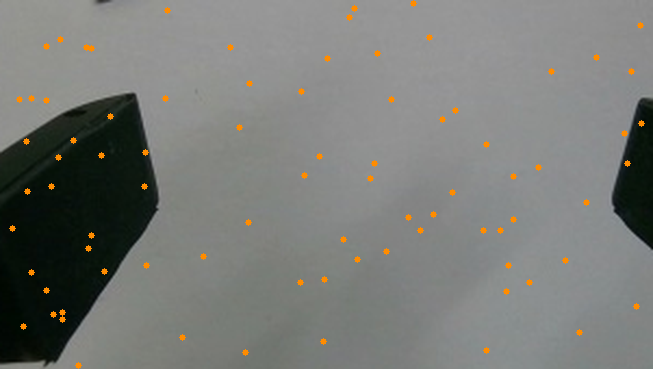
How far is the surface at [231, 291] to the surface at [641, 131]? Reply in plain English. That's roughly 0.130 metres.
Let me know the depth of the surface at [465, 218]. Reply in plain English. Approximately 0.177 metres.
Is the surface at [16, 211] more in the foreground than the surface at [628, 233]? Yes.
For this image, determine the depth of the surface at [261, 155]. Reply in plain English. The depth is 0.189 metres.
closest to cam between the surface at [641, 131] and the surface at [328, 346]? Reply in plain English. The surface at [641, 131] is nearer.
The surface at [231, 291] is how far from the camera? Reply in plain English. Around 0.163 metres.
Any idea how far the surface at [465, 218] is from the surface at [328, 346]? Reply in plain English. 0.069 metres
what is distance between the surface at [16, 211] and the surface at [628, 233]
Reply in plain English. About 0.192 metres.
